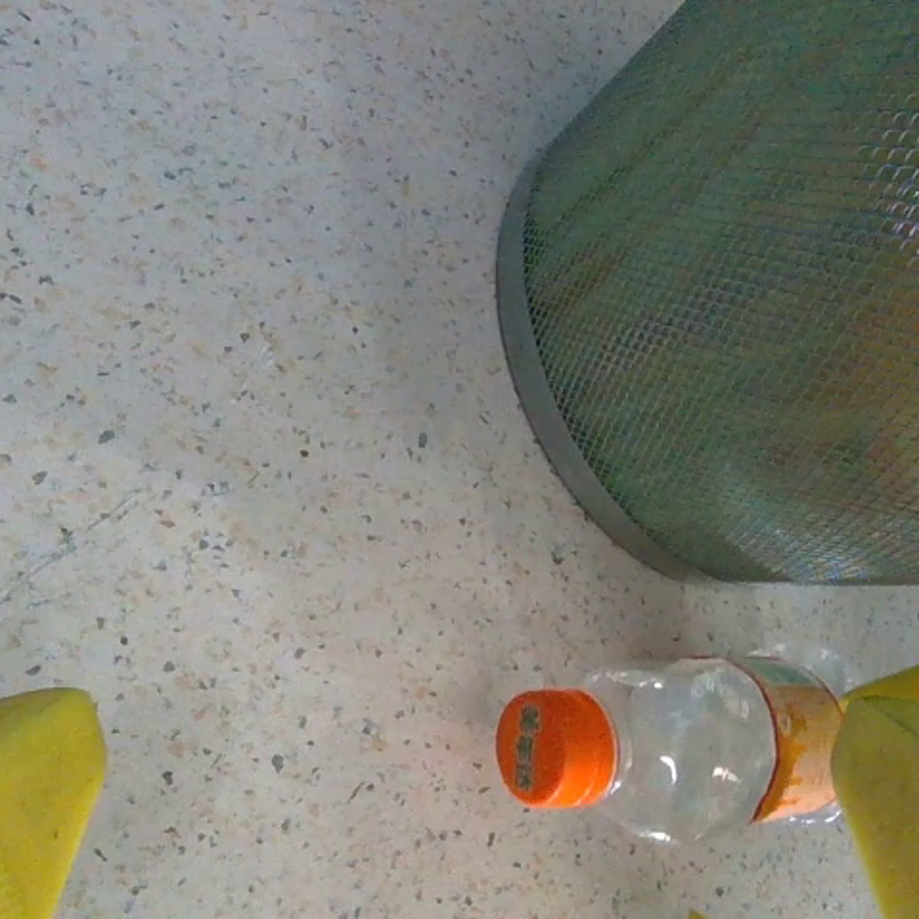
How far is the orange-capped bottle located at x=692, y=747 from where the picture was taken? 20.8 centimetres
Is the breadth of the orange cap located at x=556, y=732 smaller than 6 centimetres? Yes
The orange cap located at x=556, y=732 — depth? 19.3 centimetres
